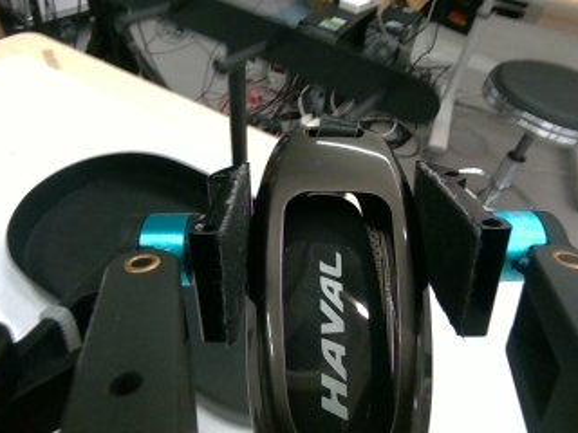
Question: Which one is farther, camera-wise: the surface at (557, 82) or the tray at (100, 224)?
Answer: Of the surface at (557, 82) and the tray at (100, 224), the one farther from the camera is the surface at (557, 82).

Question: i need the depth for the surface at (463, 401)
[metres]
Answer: Seen from the camera, the surface at (463, 401) lies at a depth of 0.266 metres.

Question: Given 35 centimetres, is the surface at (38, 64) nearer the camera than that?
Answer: No.

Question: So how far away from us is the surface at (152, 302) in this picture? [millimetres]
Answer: The distance between the lens and the surface at (152, 302) is 63 millimetres.

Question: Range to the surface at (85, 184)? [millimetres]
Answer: The estimated depth of the surface at (85, 184) from the camera is 359 millimetres.

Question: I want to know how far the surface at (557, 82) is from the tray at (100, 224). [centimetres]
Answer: Measured in 3D, the distance from the surface at (557, 82) to the tray at (100, 224) is 101.6 centimetres.

